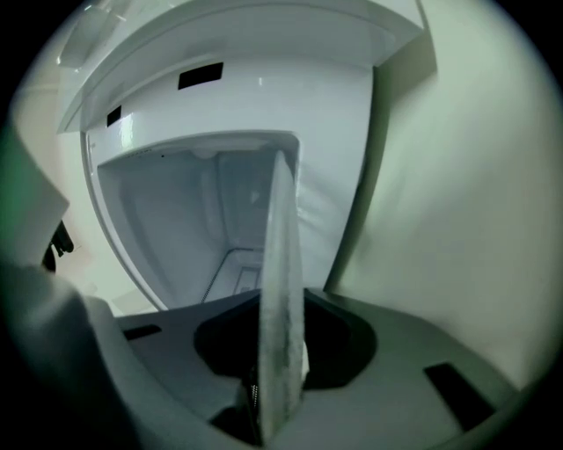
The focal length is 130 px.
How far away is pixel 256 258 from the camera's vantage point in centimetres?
39.9

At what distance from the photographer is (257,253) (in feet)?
1.341

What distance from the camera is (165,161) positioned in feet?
0.488

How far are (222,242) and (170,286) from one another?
7.56 inches

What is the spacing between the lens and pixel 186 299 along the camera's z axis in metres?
0.208

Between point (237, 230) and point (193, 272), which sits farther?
point (237, 230)

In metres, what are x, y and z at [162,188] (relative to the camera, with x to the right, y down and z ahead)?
(-0.180, -0.057, 0.153)

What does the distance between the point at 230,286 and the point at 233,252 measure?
0.372 feet

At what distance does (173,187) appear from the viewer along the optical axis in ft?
0.568

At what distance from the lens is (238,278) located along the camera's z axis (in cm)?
33.9

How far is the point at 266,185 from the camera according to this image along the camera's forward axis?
317mm

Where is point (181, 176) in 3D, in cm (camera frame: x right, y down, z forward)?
(-17.1, -8.5, 18.5)

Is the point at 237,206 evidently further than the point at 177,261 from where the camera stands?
Yes

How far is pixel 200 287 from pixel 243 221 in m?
0.206

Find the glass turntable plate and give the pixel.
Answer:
(282, 220)

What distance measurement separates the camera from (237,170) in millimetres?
287

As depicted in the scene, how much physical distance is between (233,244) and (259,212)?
13.6cm

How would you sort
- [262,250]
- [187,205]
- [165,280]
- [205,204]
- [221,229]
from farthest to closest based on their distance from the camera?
[262,250] → [221,229] → [205,204] → [187,205] → [165,280]
